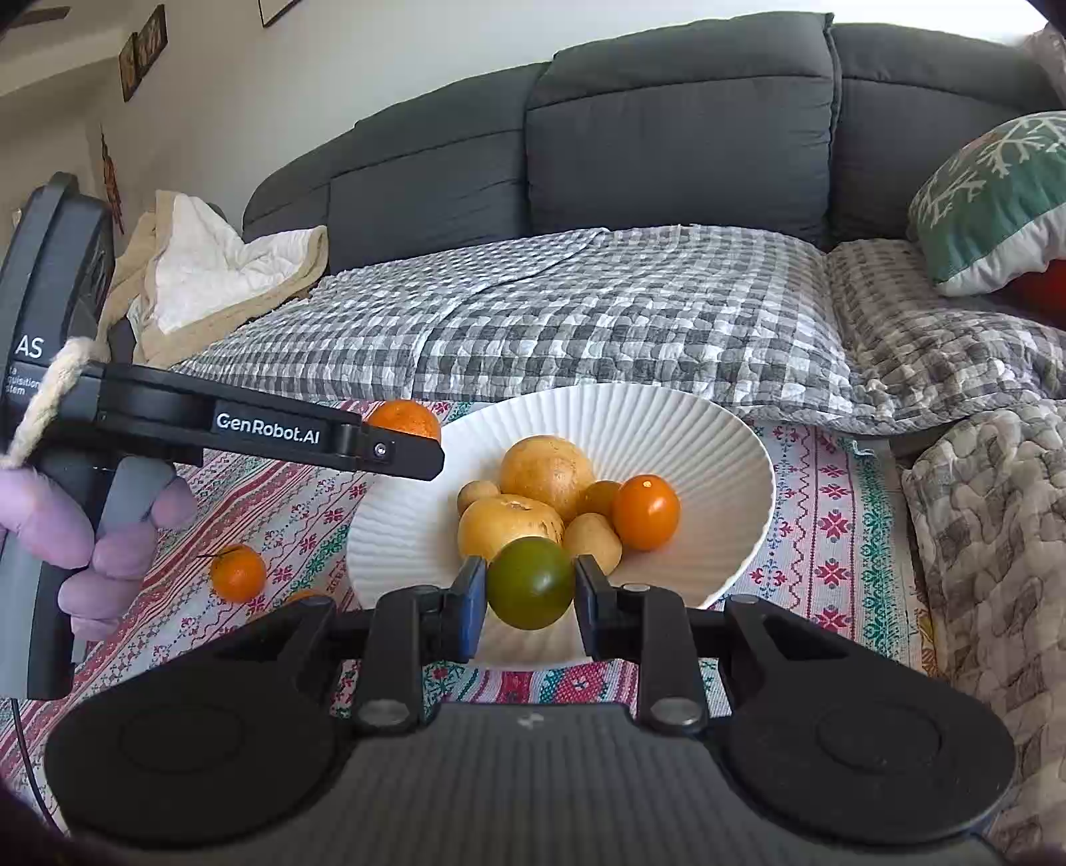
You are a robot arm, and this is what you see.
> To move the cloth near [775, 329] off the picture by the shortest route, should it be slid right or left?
Right
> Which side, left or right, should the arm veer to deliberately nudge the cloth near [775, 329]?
Right
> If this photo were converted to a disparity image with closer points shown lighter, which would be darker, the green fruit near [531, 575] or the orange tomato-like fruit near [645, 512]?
The orange tomato-like fruit
